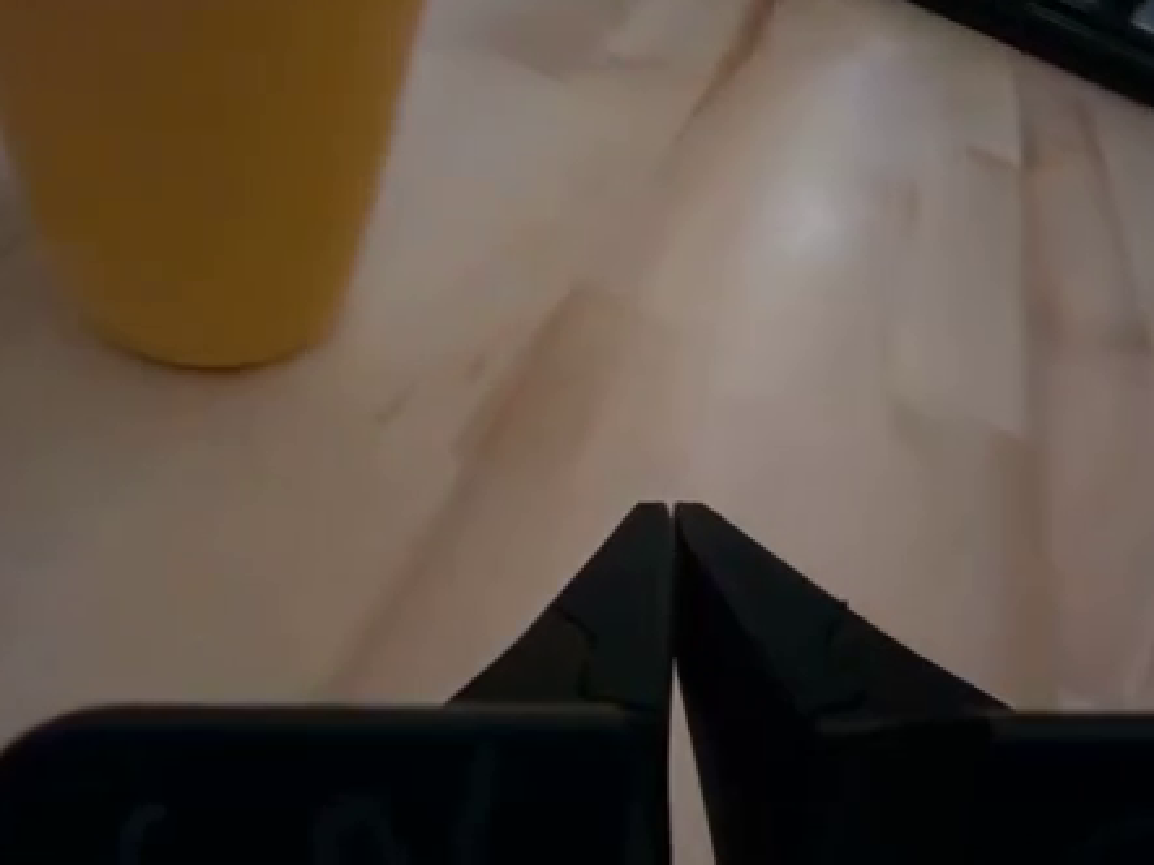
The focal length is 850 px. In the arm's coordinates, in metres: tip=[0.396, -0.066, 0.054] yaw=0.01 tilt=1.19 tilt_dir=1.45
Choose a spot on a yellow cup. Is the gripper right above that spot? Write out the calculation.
Yellow cup: pixel (191, 48)
Going straight down, the gripper lands at: (560, 748)
Error right in the image ≈ -0.080 m
Error up in the image ≈ 0.057 m
Image right, in the arm's axes = (cos(yaw), sin(yaw)) = (cos(0.01), sin(0.01)) = (1.000, 0.010)
Image up, in the arm's axes = (-sin(yaw), cos(yaw)) = (-0.010, 1.000)
Move = error right * image right + error up * image up = -0.080 * (1.000, 0.010) + 0.057 * (-0.010, 1.000) = (-0.081, 0.056) m
Target = tip + move = (0.396, -0.066) + (-0.081, 0.056) = (0.315, -0.010) m
Distance to move = sqrt((-0.081)^2 + 0.056^2) = 0.098 m
Lined up (within 0.02 m)? 0.098 >= 0.02, so no
